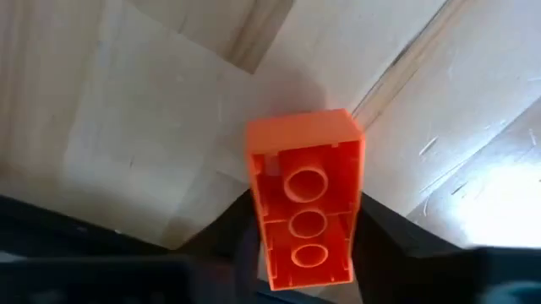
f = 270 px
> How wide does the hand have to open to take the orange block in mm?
31 millimeters
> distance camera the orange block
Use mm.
Its depth is about 76 millimeters.
